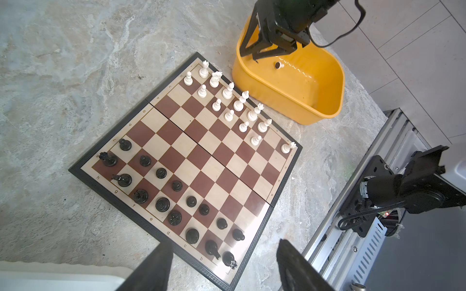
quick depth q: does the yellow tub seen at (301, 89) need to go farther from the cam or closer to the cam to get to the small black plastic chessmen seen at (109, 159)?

closer

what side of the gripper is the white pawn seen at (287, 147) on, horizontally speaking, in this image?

right

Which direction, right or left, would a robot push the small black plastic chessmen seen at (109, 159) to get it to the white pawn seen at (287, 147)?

right

